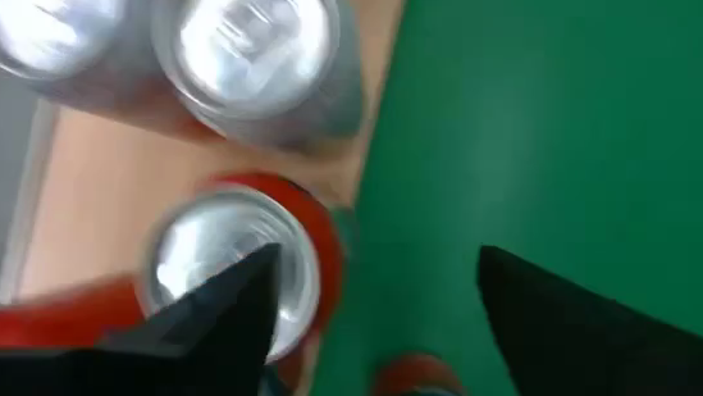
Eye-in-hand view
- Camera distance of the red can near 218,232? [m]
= 0.121
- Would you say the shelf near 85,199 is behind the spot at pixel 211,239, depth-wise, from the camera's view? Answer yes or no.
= yes
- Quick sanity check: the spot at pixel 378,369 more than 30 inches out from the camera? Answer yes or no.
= no
